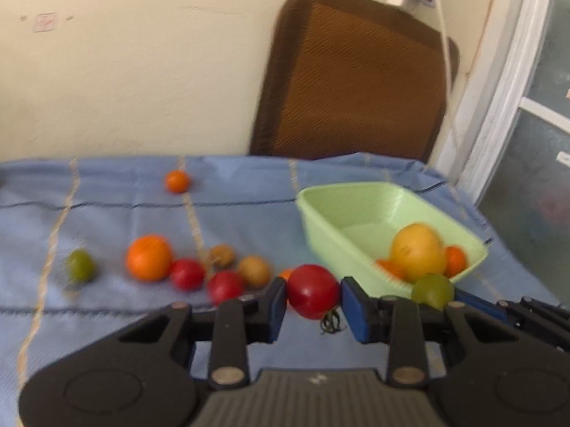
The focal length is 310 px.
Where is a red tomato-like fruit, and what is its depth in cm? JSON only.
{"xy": [312, 291], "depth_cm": 14.2}
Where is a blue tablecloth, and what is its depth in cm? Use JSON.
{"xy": [105, 219], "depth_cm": 27.3}
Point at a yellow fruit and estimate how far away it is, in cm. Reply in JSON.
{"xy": [417, 258], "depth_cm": 27.3}
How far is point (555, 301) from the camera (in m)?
0.35
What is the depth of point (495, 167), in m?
0.56
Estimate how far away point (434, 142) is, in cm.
60.8
